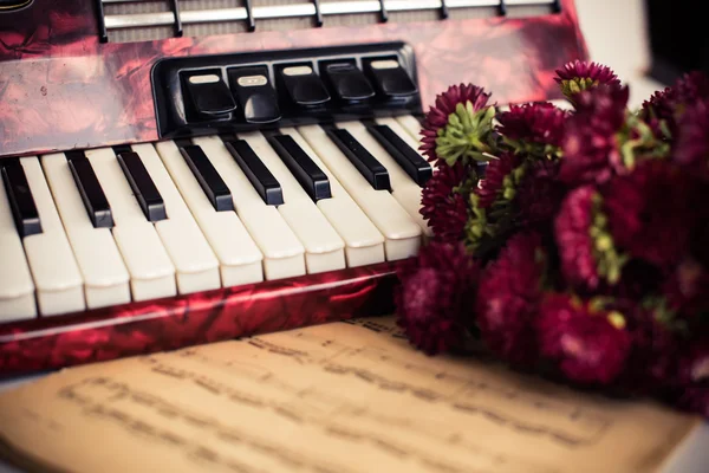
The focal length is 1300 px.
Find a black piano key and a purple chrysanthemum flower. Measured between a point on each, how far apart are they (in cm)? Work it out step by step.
Black piano key: at (90, 190), depth ≈ 56.1 cm
Purple chrysanthemum flower: at (512, 299), depth ≈ 47.1 cm
Difference across the image ≈ 17.7 cm
Depth difference = 56.1 − 47.1 = 9.0 cm
Total distance = √(difference across the image² + depth difference²) = √(17.7² + 9.0²) = 19.9 cm
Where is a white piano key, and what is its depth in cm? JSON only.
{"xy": [51, 252], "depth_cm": 52.3}
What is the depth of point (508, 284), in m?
0.473
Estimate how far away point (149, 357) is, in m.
0.523
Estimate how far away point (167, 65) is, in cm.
62.4
